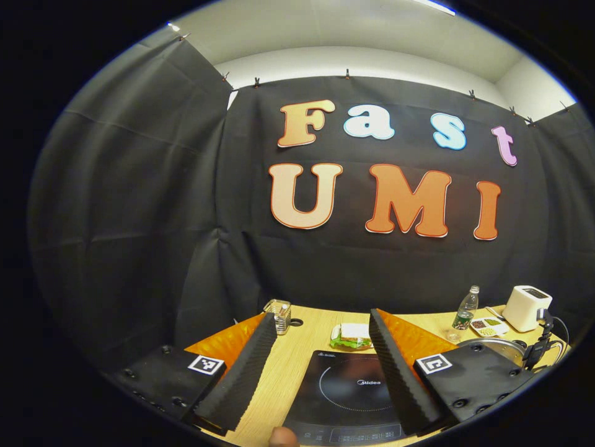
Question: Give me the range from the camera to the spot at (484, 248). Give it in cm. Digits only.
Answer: 51.6

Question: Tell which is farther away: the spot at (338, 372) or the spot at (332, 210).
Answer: spot at (332, 210)

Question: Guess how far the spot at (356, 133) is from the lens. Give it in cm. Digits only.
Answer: 69.8

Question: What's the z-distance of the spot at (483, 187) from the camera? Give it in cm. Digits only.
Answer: 51.8

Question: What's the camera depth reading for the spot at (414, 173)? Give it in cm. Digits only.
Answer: 64.5

